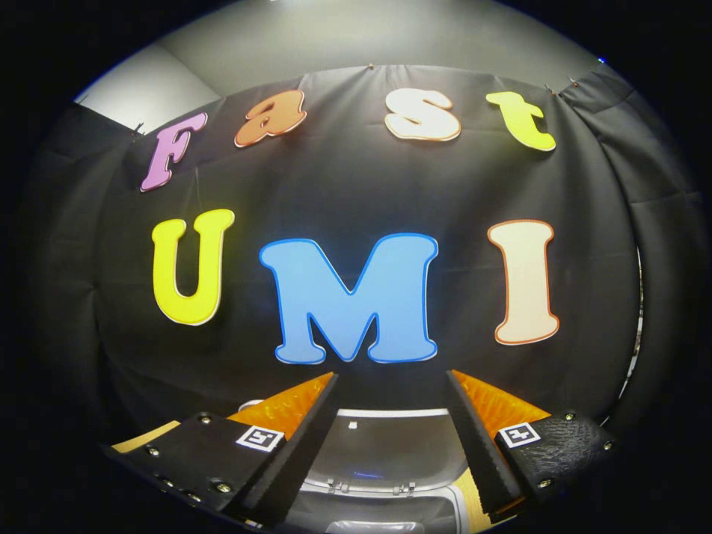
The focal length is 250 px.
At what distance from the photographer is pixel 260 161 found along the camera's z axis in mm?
494

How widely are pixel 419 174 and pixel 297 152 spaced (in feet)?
0.936

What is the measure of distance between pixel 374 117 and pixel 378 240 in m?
0.360

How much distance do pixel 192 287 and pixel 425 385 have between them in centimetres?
56.5

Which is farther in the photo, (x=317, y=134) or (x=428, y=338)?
(x=317, y=134)

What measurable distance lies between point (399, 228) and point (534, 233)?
0.991ft

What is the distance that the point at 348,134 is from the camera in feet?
1.572

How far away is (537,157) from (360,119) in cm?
46.7

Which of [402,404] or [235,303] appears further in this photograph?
[235,303]

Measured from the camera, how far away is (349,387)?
0.421 m

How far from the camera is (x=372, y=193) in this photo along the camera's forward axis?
17.96 inches

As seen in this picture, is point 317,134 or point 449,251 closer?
point 449,251

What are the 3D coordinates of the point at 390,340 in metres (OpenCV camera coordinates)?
(0.062, 0.156, 0.422)

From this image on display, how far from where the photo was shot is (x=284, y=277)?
453 millimetres

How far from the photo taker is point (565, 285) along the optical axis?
0.382m

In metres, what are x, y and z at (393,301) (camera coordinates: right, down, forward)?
(0.068, 0.071, 0.429)

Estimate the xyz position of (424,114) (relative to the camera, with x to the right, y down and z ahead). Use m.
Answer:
(0.149, -0.434, 0.464)

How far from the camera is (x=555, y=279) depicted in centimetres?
38.9

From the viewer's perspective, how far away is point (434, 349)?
1.350 ft

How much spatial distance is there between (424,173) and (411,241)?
6.72 inches

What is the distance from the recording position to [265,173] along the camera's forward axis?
48.8 centimetres
